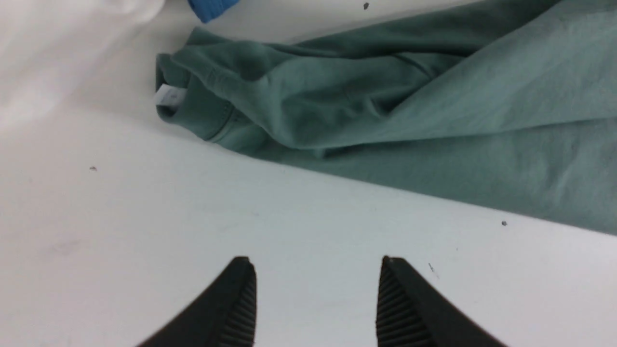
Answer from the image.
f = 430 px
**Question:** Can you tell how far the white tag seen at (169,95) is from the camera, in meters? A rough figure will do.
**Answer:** ~0.23 m

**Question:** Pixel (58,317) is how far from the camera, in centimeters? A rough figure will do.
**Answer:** ~26 cm

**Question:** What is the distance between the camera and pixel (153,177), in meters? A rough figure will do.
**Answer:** ~0.25 m

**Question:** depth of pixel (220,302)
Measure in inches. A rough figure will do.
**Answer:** ~3 in

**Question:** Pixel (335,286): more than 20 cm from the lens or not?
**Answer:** Yes

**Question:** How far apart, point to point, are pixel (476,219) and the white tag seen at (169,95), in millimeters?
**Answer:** ~215 mm

